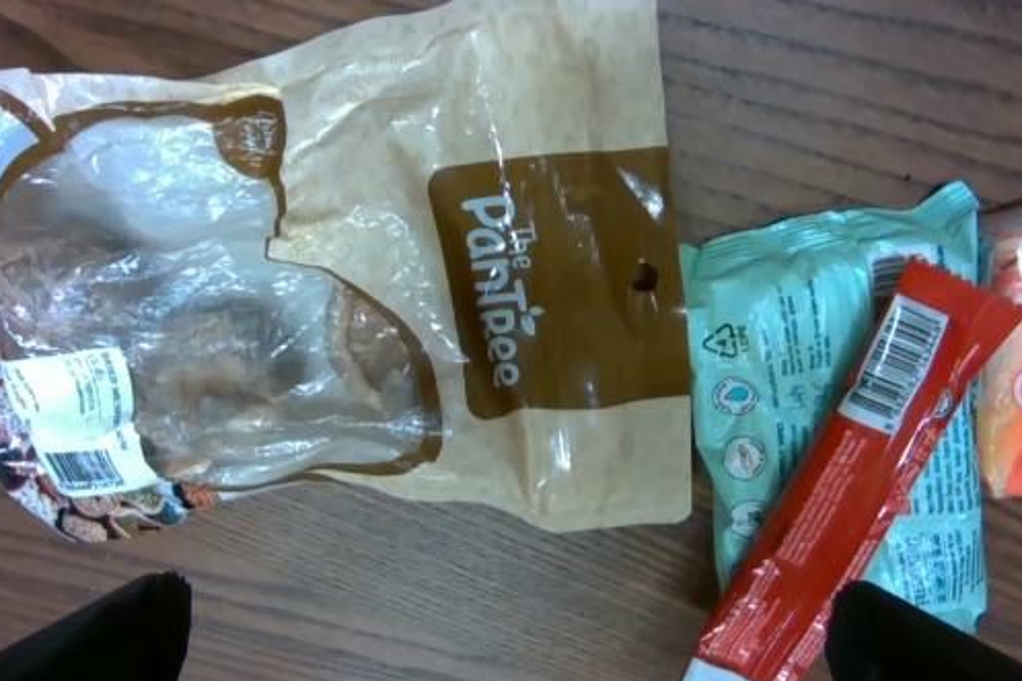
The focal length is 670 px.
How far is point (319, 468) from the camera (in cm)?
21.4
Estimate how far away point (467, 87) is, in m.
0.17
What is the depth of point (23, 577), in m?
0.26
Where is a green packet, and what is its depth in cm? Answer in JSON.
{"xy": [790, 280], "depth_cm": 17.5}
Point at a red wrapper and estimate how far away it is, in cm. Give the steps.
Location: (944, 326)
Opposite edges: (783, 493), (877, 545)
Apparent span = √((877 − 783)² + (545 − 493)²) = 107 px
Physical span ≈ 2.8 cm
Depth = focal length × physical span / apparent span = 670 × 2.8 / 107 = 17.5 cm
